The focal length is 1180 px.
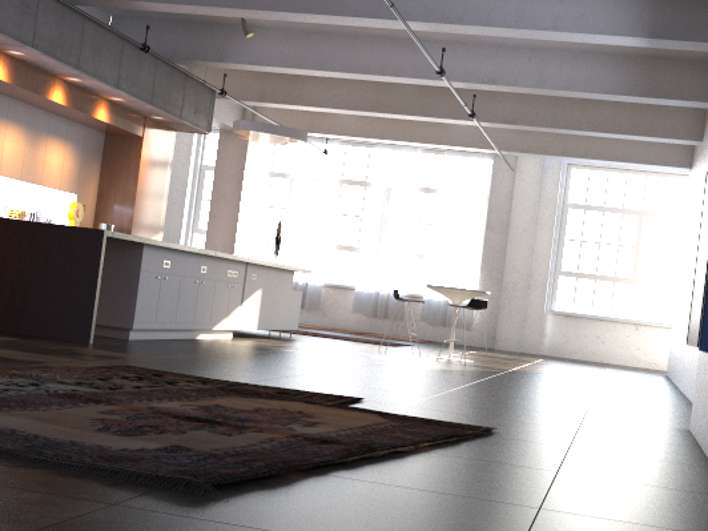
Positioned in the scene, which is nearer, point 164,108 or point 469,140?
point 164,108

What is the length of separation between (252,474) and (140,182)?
1237 cm

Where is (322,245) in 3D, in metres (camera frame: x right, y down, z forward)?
(-0.62, -0.40, 23.58)

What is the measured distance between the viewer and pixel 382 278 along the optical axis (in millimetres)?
23226

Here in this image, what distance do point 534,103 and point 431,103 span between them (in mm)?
1526

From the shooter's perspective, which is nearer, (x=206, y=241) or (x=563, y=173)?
(x=206, y=241)

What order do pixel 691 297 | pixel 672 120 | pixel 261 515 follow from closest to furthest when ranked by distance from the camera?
pixel 261 515
pixel 691 297
pixel 672 120

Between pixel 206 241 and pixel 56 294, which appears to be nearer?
pixel 56 294

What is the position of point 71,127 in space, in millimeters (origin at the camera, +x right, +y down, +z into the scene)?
(-3576, -1750, 14988)

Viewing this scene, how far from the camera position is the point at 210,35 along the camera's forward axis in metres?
15.4

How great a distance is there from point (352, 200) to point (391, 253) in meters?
1.41

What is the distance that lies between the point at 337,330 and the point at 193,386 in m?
15.1

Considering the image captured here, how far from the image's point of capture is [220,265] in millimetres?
13097

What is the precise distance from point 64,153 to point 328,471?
11.3 meters

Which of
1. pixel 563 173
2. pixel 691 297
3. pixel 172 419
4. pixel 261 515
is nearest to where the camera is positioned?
pixel 261 515

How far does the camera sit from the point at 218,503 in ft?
11.4

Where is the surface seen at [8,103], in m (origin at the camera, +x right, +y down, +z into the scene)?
(-3.92, -1.84, 13.48)

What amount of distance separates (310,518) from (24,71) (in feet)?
33.7

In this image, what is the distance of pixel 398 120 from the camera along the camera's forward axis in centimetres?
2066

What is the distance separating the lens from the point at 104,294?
11074 millimetres

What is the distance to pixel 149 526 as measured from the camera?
3.05m

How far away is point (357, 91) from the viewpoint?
1790 cm

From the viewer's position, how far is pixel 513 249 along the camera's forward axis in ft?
74.5
